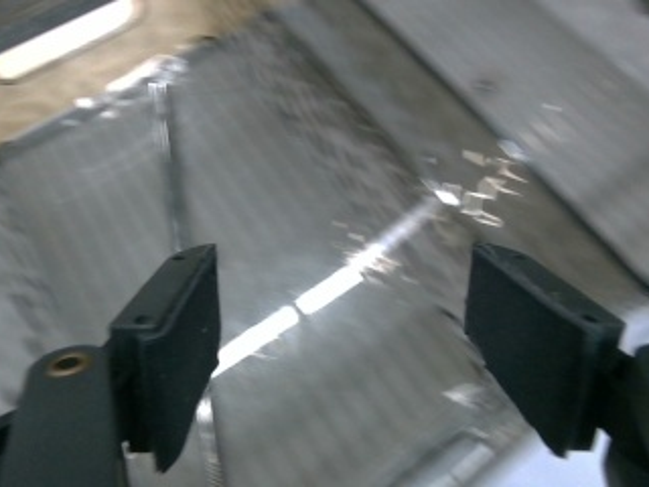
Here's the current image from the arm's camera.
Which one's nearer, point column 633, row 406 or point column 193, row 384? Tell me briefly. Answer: Point column 633, row 406.
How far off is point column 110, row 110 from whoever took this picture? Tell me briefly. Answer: The camera is 25.0 centimeters from point column 110, row 110.
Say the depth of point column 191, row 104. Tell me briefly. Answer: Depth: 25.1 centimeters.
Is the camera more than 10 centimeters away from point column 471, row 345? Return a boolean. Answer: true
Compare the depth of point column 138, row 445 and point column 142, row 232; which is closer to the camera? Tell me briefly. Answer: Point column 138, row 445 is in front.
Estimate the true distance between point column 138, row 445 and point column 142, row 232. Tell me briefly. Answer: Somewhere around 16.8 centimeters.
